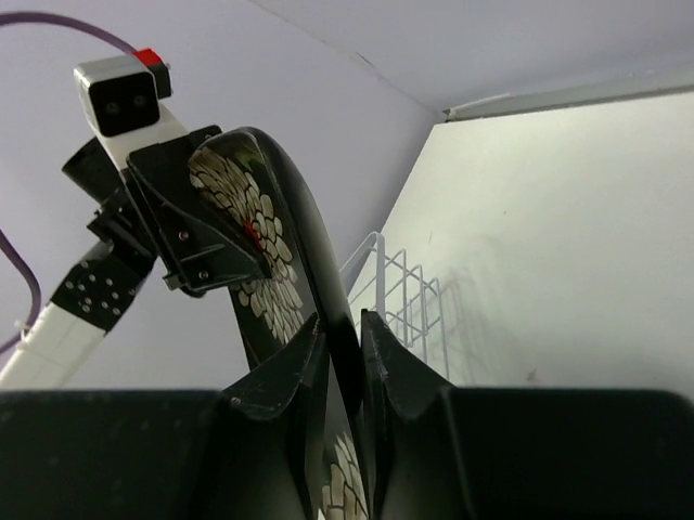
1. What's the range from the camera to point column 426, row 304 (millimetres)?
548 millimetres.
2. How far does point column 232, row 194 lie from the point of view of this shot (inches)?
8.8 inches.
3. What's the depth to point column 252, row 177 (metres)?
0.186 metres.
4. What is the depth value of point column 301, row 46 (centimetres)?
72.4 centimetres.
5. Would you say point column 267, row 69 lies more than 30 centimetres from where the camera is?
Yes.
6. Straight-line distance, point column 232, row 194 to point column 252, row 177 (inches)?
1.6 inches.
